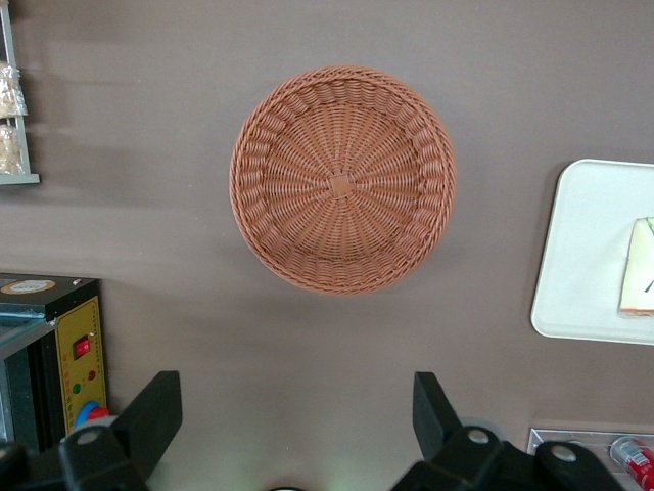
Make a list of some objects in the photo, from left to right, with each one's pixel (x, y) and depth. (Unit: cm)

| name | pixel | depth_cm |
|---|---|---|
| black and yellow machine | [52, 367] | 51.6 |
| round wicker basket | [342, 179] | 55.5 |
| white rectangular tray | [597, 206] | 56.3 |
| clear plastic tray | [599, 443] | 64.8 |

